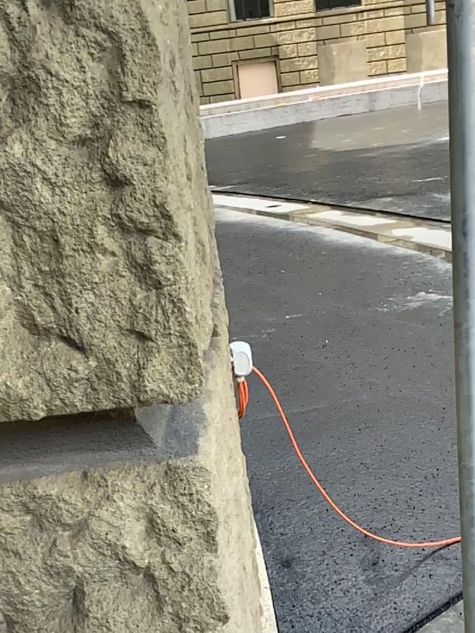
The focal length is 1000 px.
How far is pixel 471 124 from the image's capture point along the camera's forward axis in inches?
46.3

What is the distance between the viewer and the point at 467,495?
1351 millimetres

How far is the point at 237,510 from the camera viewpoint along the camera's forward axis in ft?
4.17

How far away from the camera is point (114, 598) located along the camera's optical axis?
1.04 metres

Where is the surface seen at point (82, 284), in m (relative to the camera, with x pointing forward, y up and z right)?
(0.96, 0.03, -0.15)

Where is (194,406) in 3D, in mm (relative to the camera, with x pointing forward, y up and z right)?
(1102, -100, -47)

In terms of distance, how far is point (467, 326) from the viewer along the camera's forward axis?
4.25 feet

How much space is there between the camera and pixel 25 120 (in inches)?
36.4

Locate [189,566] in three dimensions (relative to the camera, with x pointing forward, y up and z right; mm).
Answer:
(1029, -261, -50)

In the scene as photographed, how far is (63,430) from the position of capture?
109 cm

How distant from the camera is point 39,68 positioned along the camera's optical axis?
0.91 m

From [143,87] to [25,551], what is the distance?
49 cm

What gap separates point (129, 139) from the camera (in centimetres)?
92
